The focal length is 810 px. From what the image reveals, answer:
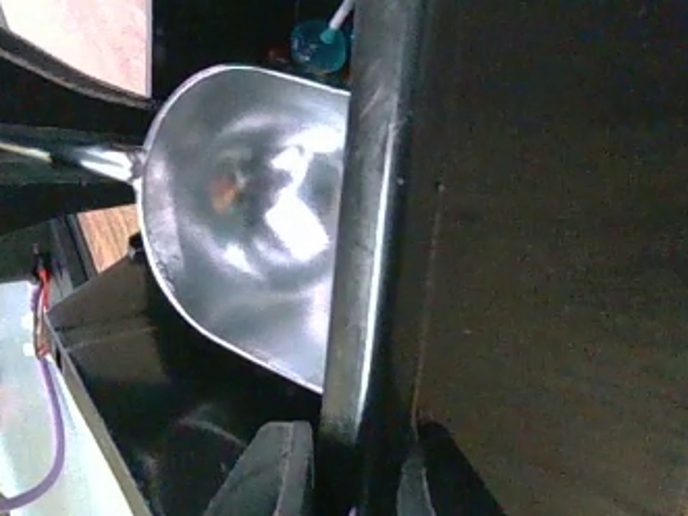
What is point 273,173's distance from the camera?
6.73 inches

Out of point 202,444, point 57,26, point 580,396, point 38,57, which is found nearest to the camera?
point 580,396

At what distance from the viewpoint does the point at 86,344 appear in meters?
0.20

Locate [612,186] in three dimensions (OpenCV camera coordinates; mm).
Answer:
(32, -9, 95)

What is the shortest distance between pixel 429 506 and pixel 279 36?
6.84 inches

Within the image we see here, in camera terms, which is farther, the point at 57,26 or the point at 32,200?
the point at 57,26

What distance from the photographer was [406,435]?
0.08m

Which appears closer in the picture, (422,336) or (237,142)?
(422,336)

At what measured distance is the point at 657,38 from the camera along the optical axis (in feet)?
0.30

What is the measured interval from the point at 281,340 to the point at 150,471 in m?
0.04

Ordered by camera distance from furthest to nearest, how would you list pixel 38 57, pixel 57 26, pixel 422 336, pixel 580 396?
pixel 57 26 > pixel 38 57 > pixel 580 396 > pixel 422 336

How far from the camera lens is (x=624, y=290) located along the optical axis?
0.345 ft

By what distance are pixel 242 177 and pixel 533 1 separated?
10.4cm

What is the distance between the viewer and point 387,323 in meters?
0.07

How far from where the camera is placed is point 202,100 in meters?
0.17

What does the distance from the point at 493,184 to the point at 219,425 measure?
0.11 metres

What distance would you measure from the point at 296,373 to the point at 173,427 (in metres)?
0.03

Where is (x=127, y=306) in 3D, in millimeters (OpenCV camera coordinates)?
(-56, 12, 211)

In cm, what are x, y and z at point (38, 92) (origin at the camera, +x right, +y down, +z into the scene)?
(-6.4, -3.4, 16.6)

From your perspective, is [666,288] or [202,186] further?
[202,186]

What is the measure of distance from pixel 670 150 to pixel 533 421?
38 mm

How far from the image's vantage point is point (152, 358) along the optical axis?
194mm

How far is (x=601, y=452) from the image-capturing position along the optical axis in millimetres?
118
